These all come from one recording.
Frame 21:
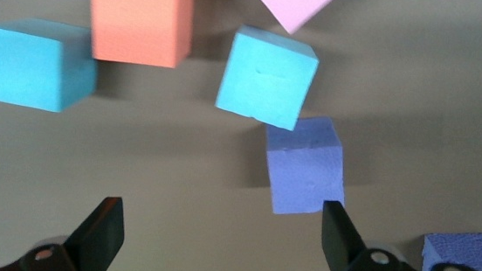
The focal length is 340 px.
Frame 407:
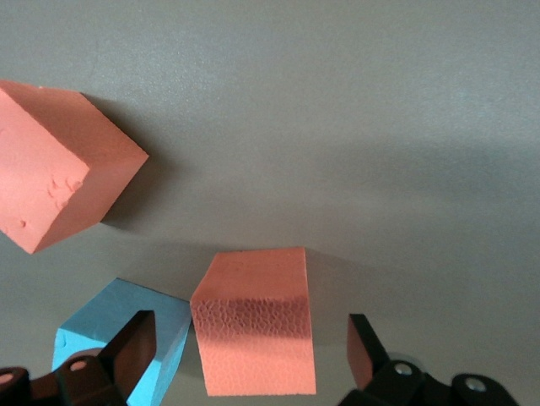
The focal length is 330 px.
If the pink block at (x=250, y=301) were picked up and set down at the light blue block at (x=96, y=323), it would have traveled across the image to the left.
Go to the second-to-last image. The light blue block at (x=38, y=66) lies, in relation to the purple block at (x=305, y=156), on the left side of it in the image.
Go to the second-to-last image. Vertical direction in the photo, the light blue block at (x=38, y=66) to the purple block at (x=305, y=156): down.
